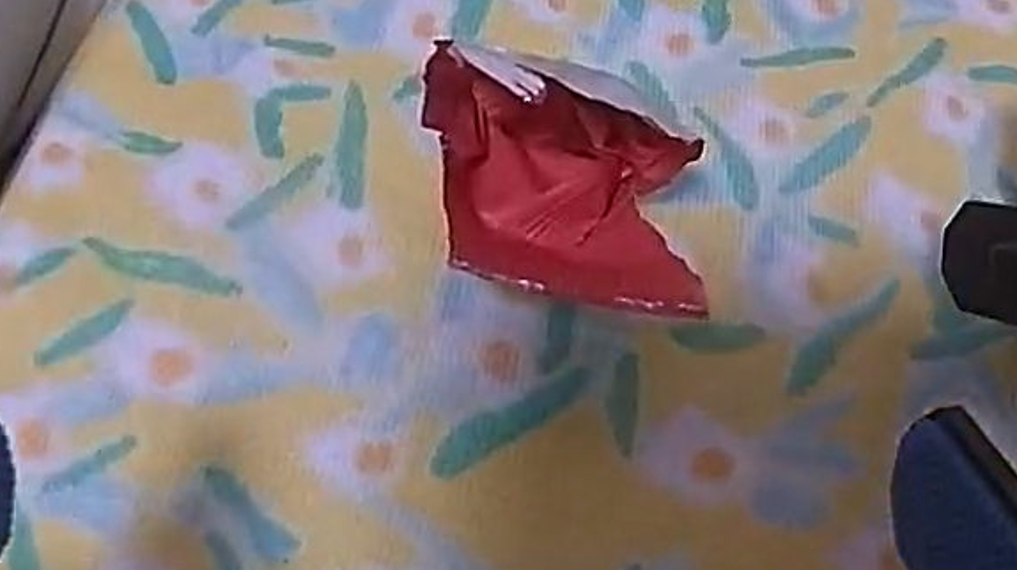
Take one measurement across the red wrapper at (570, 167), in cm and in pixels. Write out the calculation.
Real span ≈ 3.1 cm
Endpoints: (543, 292), (587, 95)
Span in pixels = √((587 − 543)² + (292 − 95)²) = 202 px
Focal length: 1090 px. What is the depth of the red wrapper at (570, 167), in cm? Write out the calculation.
Distance = focal length × real span / span in pixels = 1090 × 3.1 / 202 = 16.7 cm
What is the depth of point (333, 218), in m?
0.191
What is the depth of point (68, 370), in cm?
16.8
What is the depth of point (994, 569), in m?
0.085
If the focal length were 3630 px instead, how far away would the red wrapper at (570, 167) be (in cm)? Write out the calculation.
Distance = focal length × real span / span in pixels = 3630 × 3.1 / 202 = 55.7 cm
